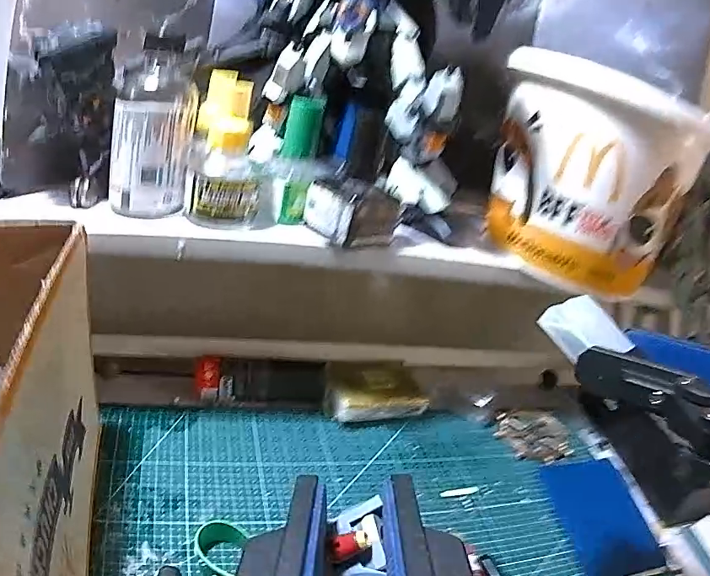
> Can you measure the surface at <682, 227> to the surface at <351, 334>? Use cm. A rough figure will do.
30 cm
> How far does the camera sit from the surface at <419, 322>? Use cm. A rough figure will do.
46 cm
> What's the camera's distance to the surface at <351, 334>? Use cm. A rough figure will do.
44 cm
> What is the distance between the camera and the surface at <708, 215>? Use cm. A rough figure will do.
35 cm
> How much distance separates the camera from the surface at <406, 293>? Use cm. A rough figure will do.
45 cm
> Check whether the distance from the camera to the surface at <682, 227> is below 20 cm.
no
